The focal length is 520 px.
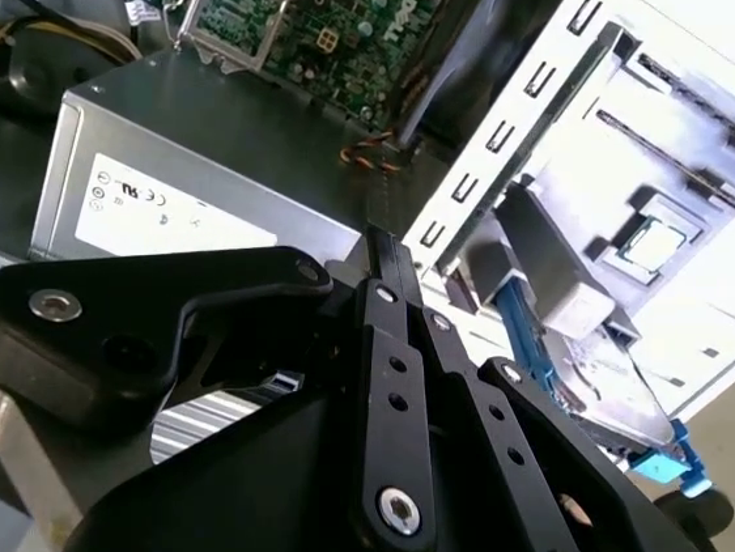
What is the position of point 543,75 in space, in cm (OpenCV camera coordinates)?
(5.8, -6.7, 17.1)

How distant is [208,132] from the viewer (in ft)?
0.733

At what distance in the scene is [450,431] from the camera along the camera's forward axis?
94mm

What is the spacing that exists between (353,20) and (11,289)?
11.12 inches

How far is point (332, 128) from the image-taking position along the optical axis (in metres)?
0.320

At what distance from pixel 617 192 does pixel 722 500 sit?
6.587 ft

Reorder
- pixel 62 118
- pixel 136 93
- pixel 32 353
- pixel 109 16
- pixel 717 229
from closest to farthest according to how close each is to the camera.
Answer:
pixel 32 353
pixel 62 118
pixel 136 93
pixel 109 16
pixel 717 229

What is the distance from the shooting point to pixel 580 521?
0.091 metres

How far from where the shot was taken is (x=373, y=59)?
315 millimetres

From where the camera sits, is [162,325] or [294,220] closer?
[162,325]

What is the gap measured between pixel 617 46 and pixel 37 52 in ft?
1.107

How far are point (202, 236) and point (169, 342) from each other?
0.154 metres

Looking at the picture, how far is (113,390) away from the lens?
0.207 ft

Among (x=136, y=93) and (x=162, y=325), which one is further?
(x=136, y=93)

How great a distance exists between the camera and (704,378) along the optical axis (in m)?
0.472

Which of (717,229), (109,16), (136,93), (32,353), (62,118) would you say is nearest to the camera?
(32,353)

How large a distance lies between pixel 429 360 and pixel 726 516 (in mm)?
2345

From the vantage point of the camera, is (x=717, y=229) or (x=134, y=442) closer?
(x=134, y=442)

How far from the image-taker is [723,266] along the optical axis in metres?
0.408

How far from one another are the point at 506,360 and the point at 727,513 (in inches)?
91.21

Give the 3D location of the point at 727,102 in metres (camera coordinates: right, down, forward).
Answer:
(0.235, -0.113, 0.337)

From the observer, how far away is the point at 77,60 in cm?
32.3

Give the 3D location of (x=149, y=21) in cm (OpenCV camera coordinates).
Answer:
(-13.1, -15.3, 30.7)
